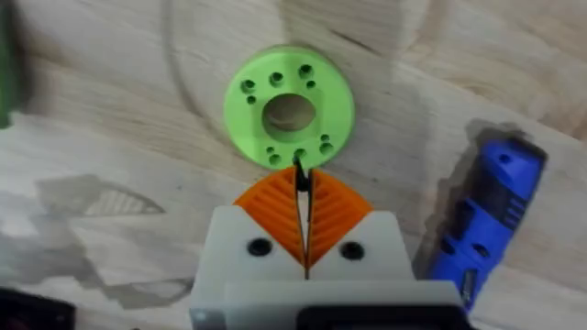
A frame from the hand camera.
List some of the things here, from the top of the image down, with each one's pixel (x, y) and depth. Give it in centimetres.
1. green plastic object: [272, 73]; 21.3 cm
2. black plastic part: [517, 143]; 23.5 cm
3. blue tool: [507, 172]; 23.1 cm
4. black plastic part: [492, 195]; 24.5 cm
5. black plastic part: [260, 247]; 12.0 cm
6. black plastic part: [446, 247]; 28.4 cm
7. black plastic part: [481, 249]; 26.9 cm
8. black plastic part: [351, 250]; 11.6 cm
9. black plastic part: [469, 284]; 28.5 cm

